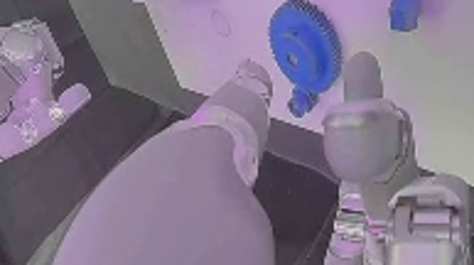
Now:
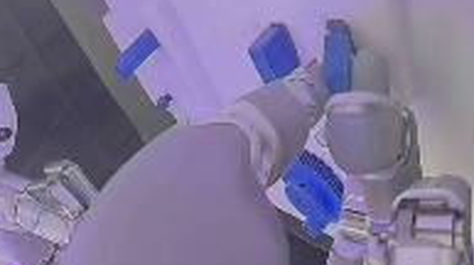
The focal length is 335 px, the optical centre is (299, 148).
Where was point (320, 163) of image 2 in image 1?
[317, 8]
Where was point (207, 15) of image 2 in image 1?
out of view
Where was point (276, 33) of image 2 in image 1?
out of view
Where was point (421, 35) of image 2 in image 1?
out of view
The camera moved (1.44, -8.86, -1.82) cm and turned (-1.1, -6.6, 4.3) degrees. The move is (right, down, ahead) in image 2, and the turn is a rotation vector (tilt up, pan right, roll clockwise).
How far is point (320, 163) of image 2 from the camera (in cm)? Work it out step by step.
Same point in image 1: (317, 8)
Lens distortion: too large to triangulate
Depth ≈ 23.0 cm
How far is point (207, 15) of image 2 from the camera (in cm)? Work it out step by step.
Same point in image 1: out of view, so can't triangulate
Depth ≈ 20.4 cm
